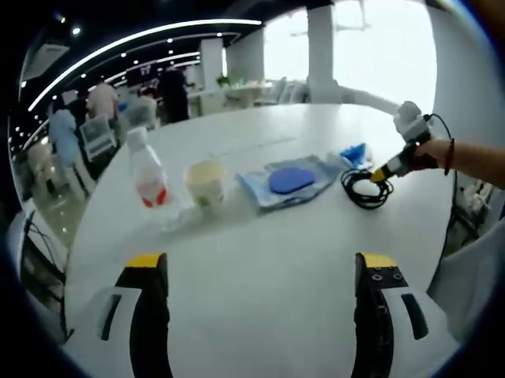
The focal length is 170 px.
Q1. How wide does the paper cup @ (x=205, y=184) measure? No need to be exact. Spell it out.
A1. Five centimetres.

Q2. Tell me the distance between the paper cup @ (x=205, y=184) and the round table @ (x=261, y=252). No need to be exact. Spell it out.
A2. Twelve centimetres.

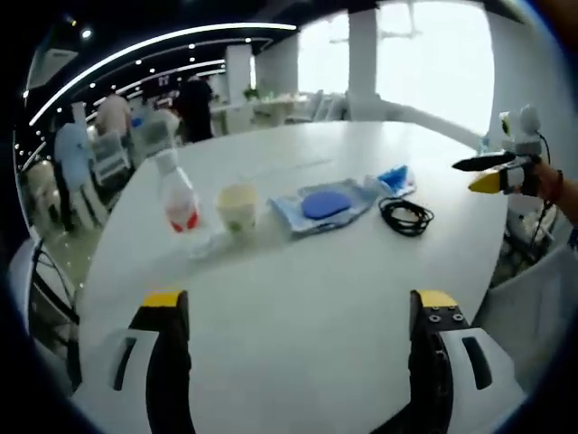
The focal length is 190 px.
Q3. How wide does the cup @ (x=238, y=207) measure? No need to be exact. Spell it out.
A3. Six centimetres.

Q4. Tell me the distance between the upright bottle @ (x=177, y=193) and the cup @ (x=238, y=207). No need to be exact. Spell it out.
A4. Nine centimetres.

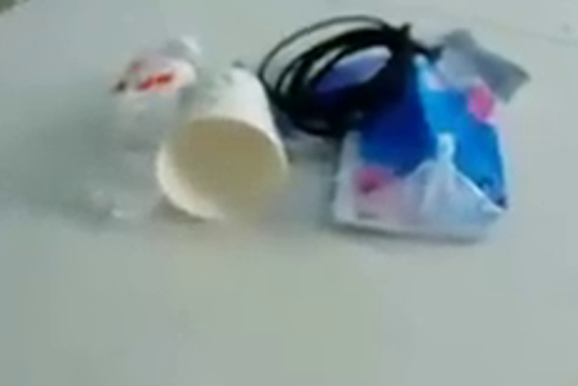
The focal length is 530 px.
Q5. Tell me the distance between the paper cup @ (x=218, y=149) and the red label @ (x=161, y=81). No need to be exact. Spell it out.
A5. Eight centimetres.

